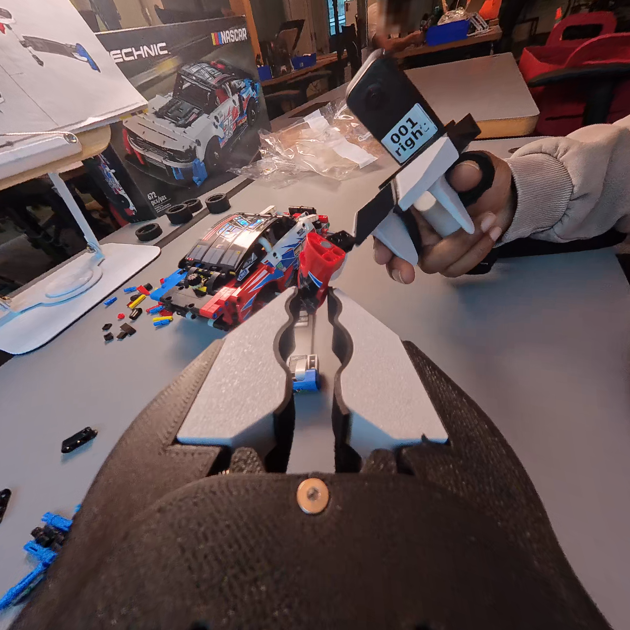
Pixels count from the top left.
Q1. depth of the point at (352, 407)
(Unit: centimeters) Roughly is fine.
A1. approx. 7 centimeters

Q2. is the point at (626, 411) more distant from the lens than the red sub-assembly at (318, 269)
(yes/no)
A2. yes

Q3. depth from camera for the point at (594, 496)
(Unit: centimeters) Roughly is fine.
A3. approx. 14 centimeters

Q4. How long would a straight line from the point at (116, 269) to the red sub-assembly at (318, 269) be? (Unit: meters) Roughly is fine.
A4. approx. 0.42 meters

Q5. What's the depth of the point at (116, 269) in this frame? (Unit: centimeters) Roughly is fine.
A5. approx. 41 centimeters

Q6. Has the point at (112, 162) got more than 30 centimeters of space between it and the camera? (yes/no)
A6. yes

